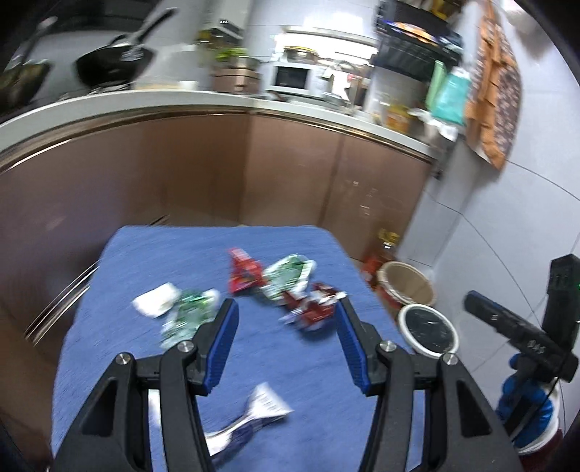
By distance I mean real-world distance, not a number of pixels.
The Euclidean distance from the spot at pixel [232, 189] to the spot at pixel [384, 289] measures 82.2 cm.
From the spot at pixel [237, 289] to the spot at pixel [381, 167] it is 87.4 cm.
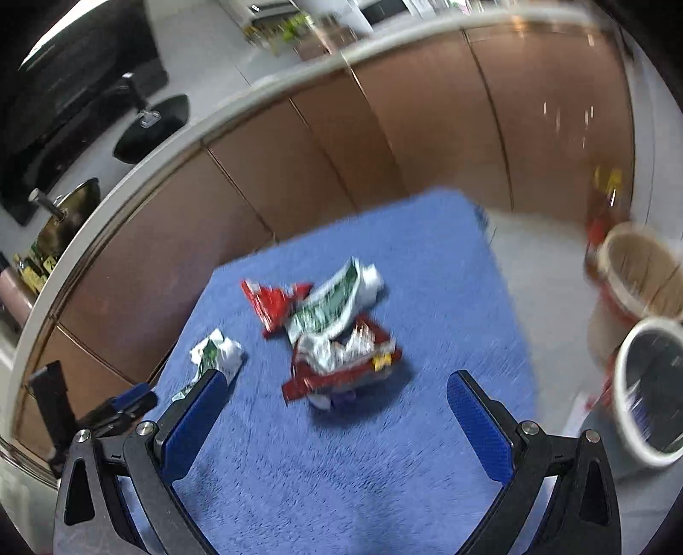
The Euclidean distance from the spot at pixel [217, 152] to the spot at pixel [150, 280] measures 35.4 cm.
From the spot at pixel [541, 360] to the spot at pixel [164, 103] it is 128.1 cm.
